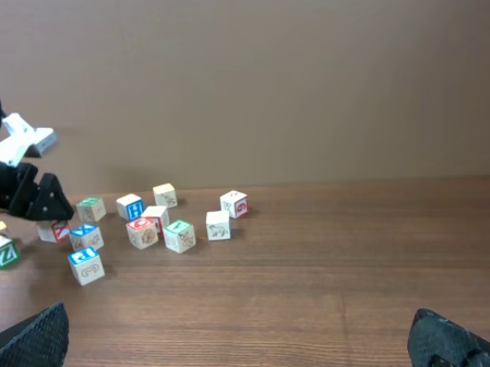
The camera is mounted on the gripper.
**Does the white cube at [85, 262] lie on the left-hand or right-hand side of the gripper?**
left

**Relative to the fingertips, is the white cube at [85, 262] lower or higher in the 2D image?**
higher

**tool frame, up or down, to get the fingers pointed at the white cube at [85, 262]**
down

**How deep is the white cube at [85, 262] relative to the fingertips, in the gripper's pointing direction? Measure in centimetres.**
about 26.7 cm

